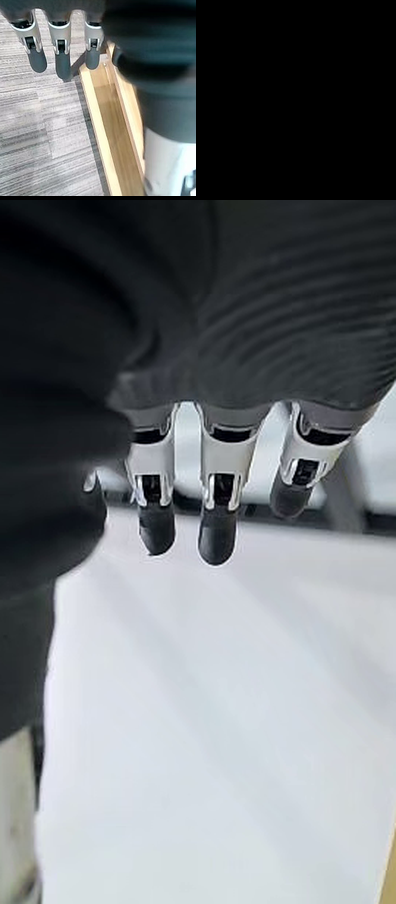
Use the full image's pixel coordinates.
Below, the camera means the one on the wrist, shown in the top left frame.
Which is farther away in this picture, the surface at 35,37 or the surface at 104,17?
That's the surface at 35,37.
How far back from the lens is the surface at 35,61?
That's 0.158 m.
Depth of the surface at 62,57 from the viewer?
About 0.163 m from the camera.
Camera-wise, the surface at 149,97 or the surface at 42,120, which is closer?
The surface at 149,97 is nearer.
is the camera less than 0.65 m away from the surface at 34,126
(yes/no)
yes
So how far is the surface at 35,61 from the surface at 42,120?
About 0.392 m, straight-line.
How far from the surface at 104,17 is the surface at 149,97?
Around 0.031 m, point to point.
